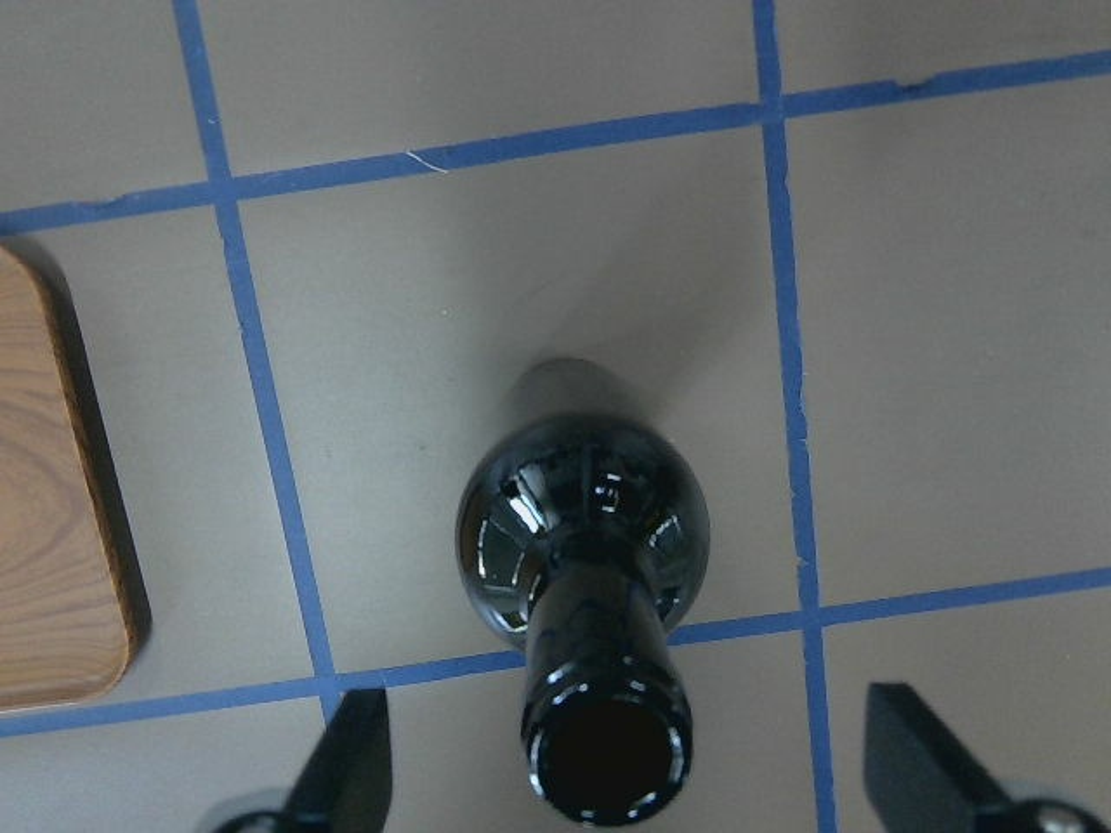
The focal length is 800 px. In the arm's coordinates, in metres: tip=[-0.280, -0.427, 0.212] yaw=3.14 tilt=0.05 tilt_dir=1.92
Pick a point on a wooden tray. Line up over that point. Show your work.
Wooden tray: at (66, 632)
Going straight down, the gripper lands at: (622, 708)
Gap right in the picture ≈ -0.253 m
Gap up in the picture ≈ -0.076 m, ignoring height (the point only appears above the landing spot because of the viewpoint)
Picture right, in the arm's axes = (cos(yaw), sin(yaw)) = (cos(3.14), sin(3.14)) = (-1.000, 0.002)
Picture up, in the arm's axes = (-sin(yaw), cos(yaw)) = (-0.002, -1.000)
Move = gap right × picture right + gap up × picture up = -0.253 × (-1.000, 0.002) + (-0.076) × (-0.002, -1.000) = (0.253, 0.075) m
New position = tip + move = (-0.280, -0.427) + (0.253, 0.075) = (-0.027, -0.352) m
Distance to move = √(0.253² + 0.075²) = 0.264 m
Lined up before moving (within 0.02 m)? 0.264 ≥ 0.02, so no
